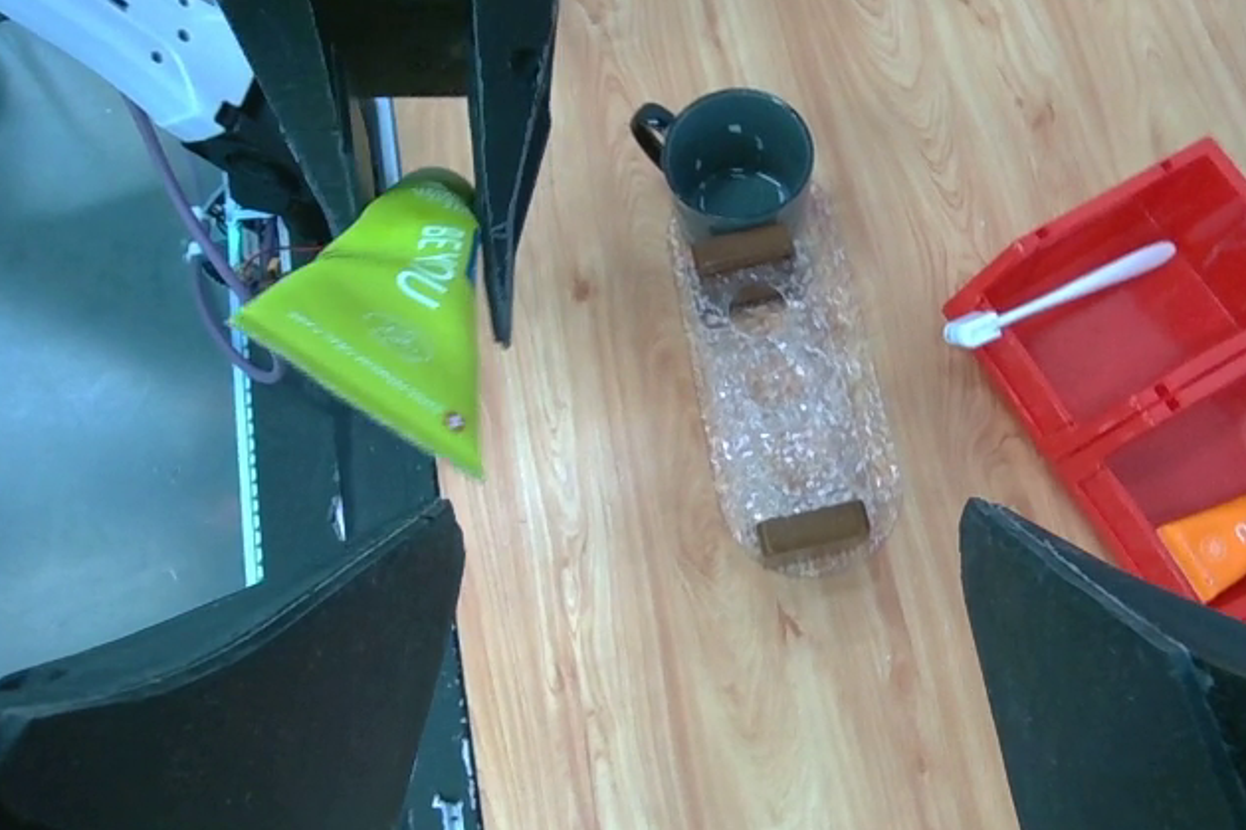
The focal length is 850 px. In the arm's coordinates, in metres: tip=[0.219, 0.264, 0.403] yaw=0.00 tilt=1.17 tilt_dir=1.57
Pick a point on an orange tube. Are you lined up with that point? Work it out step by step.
Orange tube: at (1223, 539)
Where the gripper would land if it went straight down: (713, 634)
Gap right in the picture ≈ 0.290 m
Gap up in the picture ≈ 0.047 m
Picture right, in the arm's axes = (cos(yaw), sin(yaw)) = (cos(0.00), sin(0.00)) = (1.000, 0.000)
Picture up, in the arm's axes = (-sin(yaw), cos(yaw)) = (0.000, 1.000)
Move = gap right × picture right + gap up × picture up = 0.290 × (1.000, 0.000) + 0.047 × (0.000, 1.000) = (0.290, 0.047) m
Goal = tip + move = (0.219, 0.264) + (0.290, 0.047) = (0.509, 0.311) m
Distance to move = √(0.290² + 0.047²) = 0.294 m
Lined up (within 0.02 m)? 0.294 ≥ 0.02, so no
